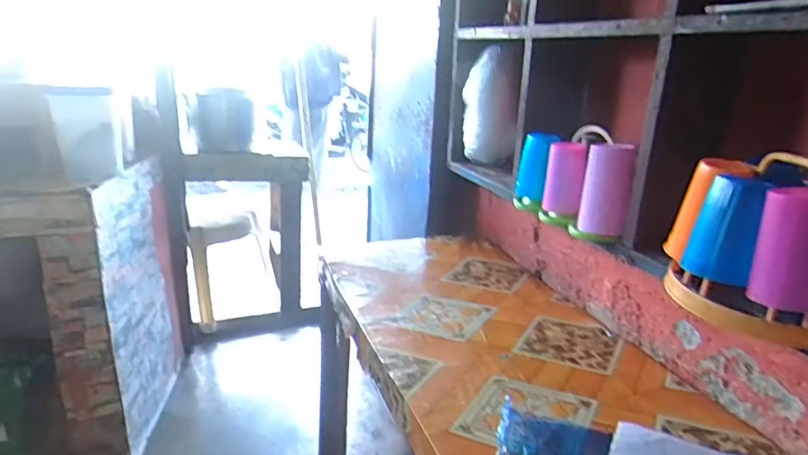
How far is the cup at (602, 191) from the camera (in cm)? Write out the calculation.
Opposite edges: (616, 143), (599, 236)
Physical span ≈ 13.8 cm
Apparent span = √((616 − 599)² + (236 − 143)²) = 95 px
Focal length ≈ 500 px
Distance = focal length × physical span ÷ apparent span = 500 × 13.8 ÷ 95 = 72.6 cm
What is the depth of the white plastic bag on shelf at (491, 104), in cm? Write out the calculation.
Opposite edges: (493, 44), (486, 165)
Physical span ≈ 27.9 cm
Apparent span = √((493 − 486)² + (165 − 44)²) = 121 px
Distance = focal length × physical span ÷ apparent span = 500 × 27.9 ÷ 121 = 115.3 cm
